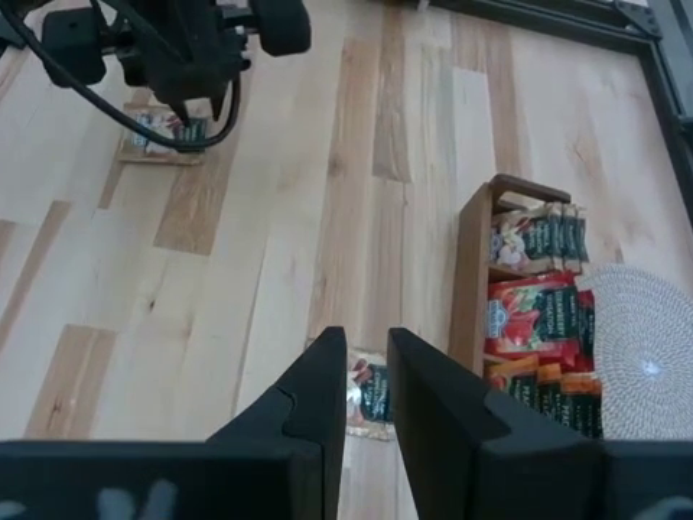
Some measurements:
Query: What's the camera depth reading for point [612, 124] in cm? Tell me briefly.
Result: 57.3 cm or so.
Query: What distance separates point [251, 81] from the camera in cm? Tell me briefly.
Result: Looks like 47.5 cm.
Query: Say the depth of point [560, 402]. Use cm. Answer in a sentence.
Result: Point [560, 402] sits about 32.0 cm away.
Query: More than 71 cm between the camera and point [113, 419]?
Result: no
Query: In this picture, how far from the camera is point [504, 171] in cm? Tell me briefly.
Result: 49.8 cm, roughly.
